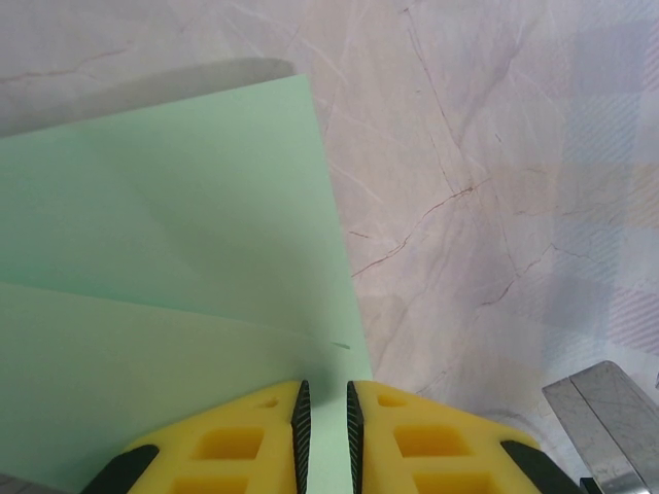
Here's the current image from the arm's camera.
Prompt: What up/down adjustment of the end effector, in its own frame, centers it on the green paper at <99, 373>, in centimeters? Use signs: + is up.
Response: +2.6

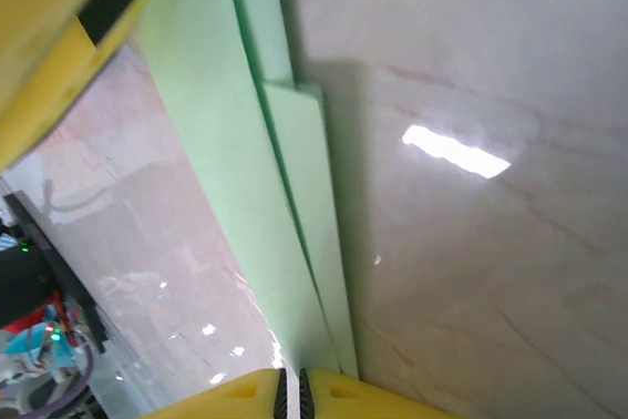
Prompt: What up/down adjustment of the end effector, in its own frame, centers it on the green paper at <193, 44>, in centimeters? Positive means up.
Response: +6.8

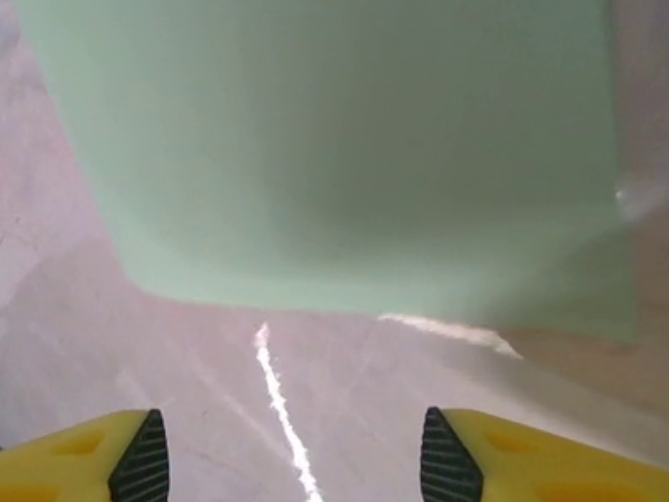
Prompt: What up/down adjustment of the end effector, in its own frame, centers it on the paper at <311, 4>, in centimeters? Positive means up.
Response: +5.7

